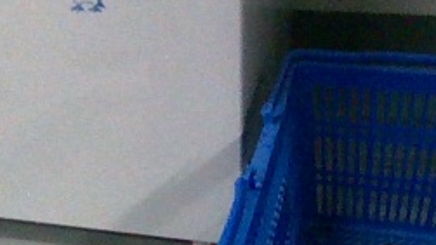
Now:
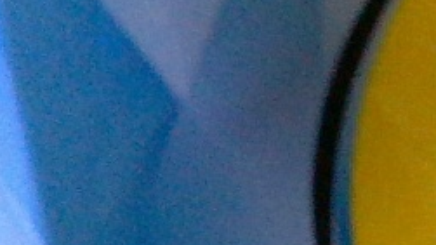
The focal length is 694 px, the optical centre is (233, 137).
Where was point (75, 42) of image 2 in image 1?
out of view
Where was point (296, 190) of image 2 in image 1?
out of view
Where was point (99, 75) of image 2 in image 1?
out of view
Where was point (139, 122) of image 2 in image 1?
out of view
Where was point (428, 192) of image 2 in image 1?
out of view
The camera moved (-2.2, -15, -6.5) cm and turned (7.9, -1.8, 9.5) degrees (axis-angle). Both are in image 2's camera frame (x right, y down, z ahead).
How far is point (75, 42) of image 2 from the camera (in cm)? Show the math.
In image 1: out of view, so can't triangulate
Estimated depth ~ 6.4 cm
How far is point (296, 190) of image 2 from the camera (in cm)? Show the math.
In image 1: out of view, so can't triangulate
Estimated depth ~ 6.5 cm
